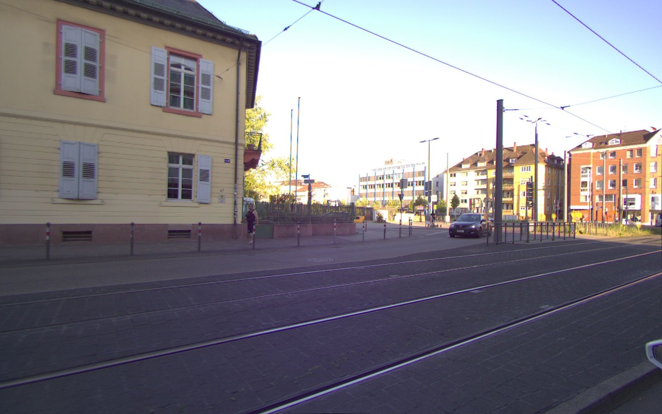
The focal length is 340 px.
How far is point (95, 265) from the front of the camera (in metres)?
8.57

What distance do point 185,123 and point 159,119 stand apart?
1014mm

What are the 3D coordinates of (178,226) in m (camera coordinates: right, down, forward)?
(-6.63, 0.68, 14.47)

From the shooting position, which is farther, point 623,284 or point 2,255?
point 2,255

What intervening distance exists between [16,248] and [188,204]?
5641mm

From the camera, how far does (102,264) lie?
8829mm

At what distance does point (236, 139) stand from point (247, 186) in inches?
1748

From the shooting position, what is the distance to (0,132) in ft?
37.7

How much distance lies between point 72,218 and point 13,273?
6.05 metres

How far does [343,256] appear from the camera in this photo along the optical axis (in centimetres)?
1068

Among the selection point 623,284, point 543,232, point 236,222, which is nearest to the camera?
point 623,284

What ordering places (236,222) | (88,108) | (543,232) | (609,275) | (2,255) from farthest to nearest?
(543,232) → (236,222) → (88,108) → (2,255) → (609,275)

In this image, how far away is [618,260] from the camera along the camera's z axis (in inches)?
408

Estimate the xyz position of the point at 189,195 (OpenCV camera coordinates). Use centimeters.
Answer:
(-770, -73, 1817)

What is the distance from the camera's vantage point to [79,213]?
12692mm

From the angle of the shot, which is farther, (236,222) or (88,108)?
(236,222)

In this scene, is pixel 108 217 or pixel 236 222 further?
pixel 236 222

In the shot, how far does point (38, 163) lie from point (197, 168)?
5304 mm

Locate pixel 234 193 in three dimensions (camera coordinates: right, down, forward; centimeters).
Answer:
(-458, -74, 1577)

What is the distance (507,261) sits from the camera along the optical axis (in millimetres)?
9714

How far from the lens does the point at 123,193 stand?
1344 centimetres

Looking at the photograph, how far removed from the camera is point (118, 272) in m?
7.73

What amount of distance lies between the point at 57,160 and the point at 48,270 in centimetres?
628
